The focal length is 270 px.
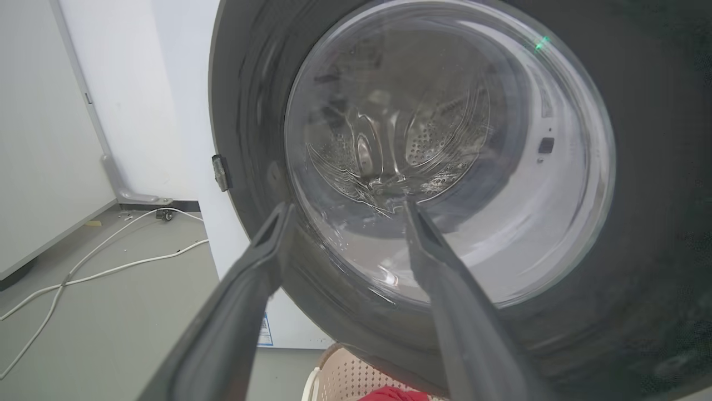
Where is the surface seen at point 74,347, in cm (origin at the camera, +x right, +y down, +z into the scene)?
(-65.4, 36.3, 59.8)

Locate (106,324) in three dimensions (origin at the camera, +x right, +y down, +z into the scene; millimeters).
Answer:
(-621, 331, 657)

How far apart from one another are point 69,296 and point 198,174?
2.432 ft

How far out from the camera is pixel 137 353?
1.954ft

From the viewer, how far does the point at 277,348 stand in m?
0.605

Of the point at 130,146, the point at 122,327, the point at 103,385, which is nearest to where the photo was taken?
the point at 103,385

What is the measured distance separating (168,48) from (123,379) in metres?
0.662

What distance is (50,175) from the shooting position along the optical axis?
0.810 metres

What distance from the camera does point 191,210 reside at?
1.126 m

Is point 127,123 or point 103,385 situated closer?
point 103,385

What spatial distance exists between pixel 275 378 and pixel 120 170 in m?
1.010

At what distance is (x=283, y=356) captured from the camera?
1.945ft

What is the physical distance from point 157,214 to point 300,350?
2.846ft

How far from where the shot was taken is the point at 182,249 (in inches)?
36.13

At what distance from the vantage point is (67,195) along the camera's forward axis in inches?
34.19

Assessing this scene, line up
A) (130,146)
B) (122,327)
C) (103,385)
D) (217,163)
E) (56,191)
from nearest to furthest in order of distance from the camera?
(217,163) → (103,385) → (122,327) → (56,191) → (130,146)

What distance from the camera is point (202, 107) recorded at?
34.5cm

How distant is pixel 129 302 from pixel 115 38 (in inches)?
31.81

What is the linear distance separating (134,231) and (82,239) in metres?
0.172

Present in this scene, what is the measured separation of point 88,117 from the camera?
92.9 cm

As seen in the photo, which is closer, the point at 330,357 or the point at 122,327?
the point at 330,357

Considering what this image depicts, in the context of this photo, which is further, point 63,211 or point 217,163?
point 63,211

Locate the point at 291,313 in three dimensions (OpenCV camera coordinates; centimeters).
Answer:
(-11.9, 23.2, 52.2)
